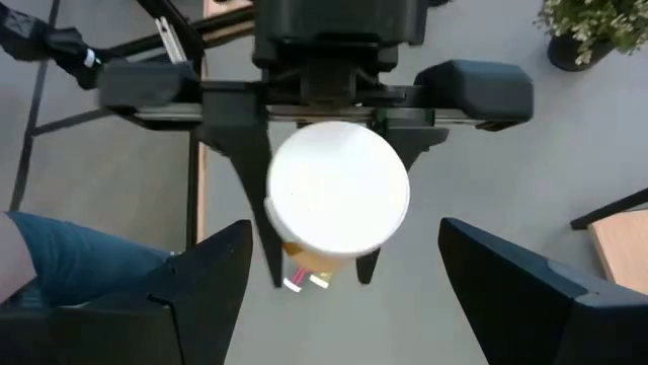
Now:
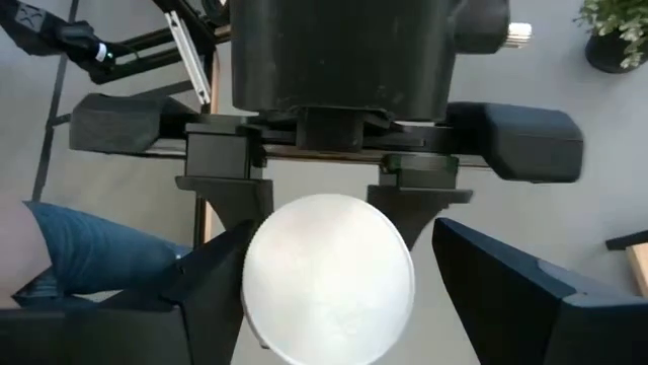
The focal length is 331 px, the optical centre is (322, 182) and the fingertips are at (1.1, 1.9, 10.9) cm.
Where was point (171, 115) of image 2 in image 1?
[187, 78]
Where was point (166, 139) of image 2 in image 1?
[182, 103]
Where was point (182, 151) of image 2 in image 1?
[196, 113]
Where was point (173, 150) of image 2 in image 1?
[187, 113]
